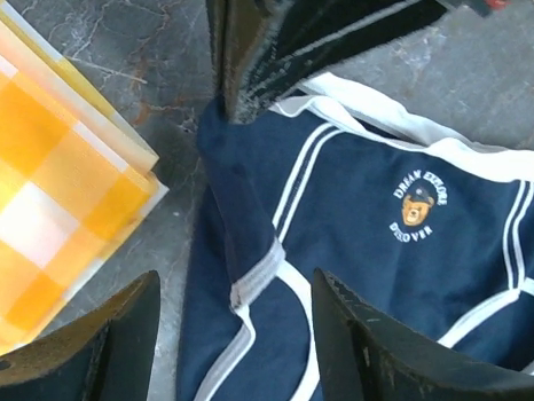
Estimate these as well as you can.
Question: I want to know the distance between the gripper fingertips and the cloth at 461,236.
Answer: I'd put it at 16 cm.

